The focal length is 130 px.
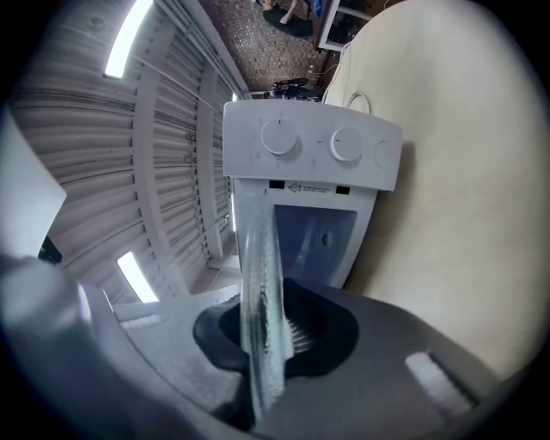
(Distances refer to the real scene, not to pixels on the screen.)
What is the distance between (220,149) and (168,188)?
6.967ft

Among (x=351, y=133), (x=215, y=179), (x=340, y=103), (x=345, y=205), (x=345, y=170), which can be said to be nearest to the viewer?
(x=351, y=133)

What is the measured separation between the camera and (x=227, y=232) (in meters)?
4.24

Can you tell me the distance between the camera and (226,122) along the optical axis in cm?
12.5

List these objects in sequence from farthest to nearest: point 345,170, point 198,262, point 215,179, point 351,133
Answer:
point 215,179, point 198,262, point 345,170, point 351,133

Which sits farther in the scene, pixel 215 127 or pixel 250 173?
pixel 215 127

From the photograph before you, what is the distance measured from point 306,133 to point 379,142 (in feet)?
0.31

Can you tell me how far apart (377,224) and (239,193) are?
0.766 feet

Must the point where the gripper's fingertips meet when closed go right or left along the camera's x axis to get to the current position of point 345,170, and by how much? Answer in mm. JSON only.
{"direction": "right", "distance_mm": 87}

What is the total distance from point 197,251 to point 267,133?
329.0 centimetres

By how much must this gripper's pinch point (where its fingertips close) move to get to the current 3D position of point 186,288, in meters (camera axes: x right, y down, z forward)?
(-1.677, 1.248, 1.759)

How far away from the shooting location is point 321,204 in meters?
0.18

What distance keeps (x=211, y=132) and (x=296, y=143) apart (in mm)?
3021

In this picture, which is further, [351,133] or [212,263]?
[212,263]

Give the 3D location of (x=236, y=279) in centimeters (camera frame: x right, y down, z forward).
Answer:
(-107.3, 159.9, 298.7)

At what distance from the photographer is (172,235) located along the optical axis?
1.91m

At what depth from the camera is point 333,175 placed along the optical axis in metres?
0.15

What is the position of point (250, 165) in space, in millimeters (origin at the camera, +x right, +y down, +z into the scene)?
(-34, -60, 145)

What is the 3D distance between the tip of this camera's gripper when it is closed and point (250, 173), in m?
0.12

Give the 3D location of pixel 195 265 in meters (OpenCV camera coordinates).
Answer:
(-1.926, 1.143, 2.569)

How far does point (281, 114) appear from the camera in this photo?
0.393ft

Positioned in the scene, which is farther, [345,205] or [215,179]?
[215,179]

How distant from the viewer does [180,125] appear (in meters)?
1.69

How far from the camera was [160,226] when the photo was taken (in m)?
1.40

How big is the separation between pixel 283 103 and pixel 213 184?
3009mm

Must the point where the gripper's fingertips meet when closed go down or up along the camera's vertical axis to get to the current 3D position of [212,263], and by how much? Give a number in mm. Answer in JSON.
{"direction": "down", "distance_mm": 1203}

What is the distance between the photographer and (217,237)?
3091 millimetres
